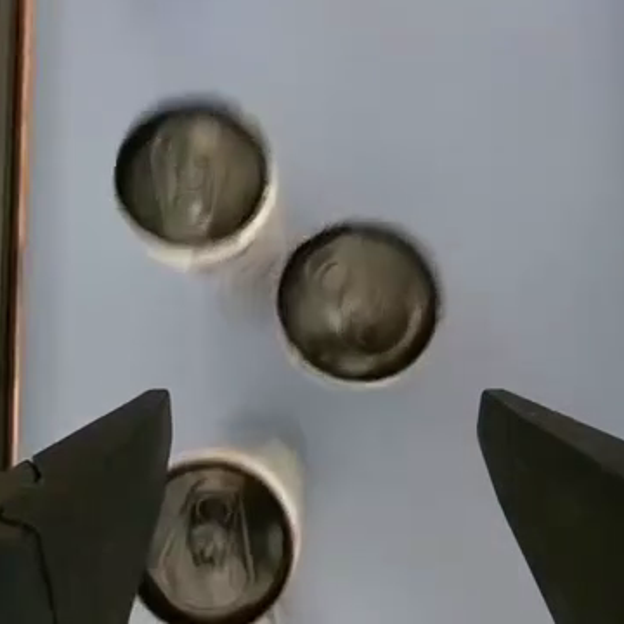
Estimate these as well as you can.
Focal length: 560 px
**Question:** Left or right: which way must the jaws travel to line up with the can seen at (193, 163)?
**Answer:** Left

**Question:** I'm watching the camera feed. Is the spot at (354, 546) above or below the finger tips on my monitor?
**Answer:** Below

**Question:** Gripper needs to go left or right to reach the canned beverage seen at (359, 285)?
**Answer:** Right

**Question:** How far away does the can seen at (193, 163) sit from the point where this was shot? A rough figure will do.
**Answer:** About 192 millimetres

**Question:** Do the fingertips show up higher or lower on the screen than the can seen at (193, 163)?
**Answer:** Lower

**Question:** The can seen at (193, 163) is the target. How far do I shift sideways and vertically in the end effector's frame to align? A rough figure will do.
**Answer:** 38 millimetres left; 39 millimetres up

